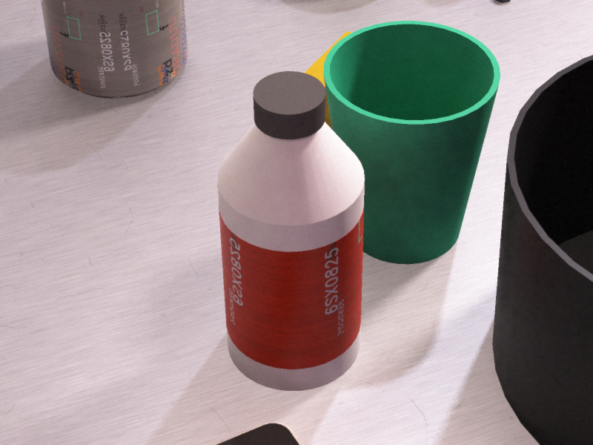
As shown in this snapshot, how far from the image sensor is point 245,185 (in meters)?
0.595

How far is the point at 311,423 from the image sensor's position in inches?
25.39

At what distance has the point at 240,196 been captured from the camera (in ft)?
1.958

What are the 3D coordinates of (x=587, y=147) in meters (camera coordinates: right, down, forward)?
(0.142, -0.036, 0.693)

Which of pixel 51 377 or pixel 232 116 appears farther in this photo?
pixel 232 116

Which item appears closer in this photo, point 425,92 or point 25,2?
point 425,92

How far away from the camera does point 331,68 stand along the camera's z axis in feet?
2.251

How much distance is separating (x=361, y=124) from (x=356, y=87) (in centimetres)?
6.2

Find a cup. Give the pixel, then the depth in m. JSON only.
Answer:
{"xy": [412, 153], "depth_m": 0.661}

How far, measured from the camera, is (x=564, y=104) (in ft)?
2.171

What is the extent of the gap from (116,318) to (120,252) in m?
0.048

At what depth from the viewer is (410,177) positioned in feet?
2.210

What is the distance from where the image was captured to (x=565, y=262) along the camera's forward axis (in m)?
0.555

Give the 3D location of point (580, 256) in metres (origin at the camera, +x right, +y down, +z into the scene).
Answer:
(0.144, 0.018, 0.719)

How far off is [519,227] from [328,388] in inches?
5.15

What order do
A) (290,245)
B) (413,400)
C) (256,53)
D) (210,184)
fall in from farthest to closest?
(256,53), (210,184), (413,400), (290,245)

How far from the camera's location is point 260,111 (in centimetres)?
57.9

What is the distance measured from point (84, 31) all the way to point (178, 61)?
64mm
